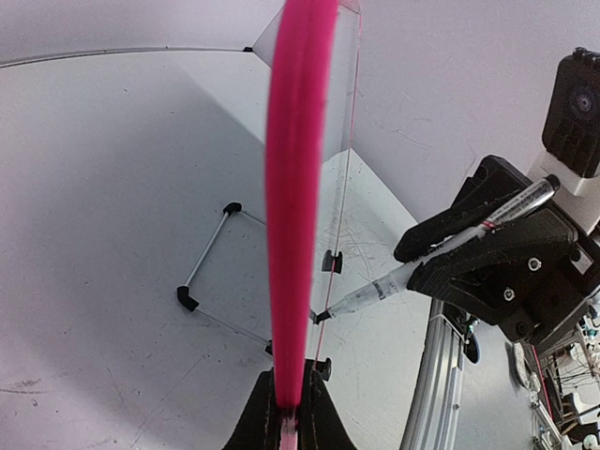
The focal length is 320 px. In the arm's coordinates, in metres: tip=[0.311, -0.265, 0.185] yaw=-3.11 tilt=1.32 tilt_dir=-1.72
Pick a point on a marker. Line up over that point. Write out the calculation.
Marker: at (534, 196)
Going straight down, the gripper lands at: (156, 425)
Offset right in the image ≈ 0.073 m
Offset up in the image ≈ 0.060 m
Image right, in the arm's axes = (cos(yaw), sin(yaw)) = (cos(-3.11), sin(-3.11)) = (-1.000, -0.032)
Image up, in the arm's axes = (-sin(yaw), cos(yaw)) = (0.032, -1.000)
Move = offset right × image right + offset up × image up = 0.073 × (-1.000, -0.032) + 0.060 × (0.032, -1.000) = (-0.071, -0.062) m
Target = tip + move = (0.311, -0.265) + (-0.071, -0.062) = (0.240, -0.327) m
Length of the move = √((-0.071)² + (-0.062)²) = 0.094 m
Lined up before moving (within 0.02 m)? 0.094 ≥ 0.02, so no
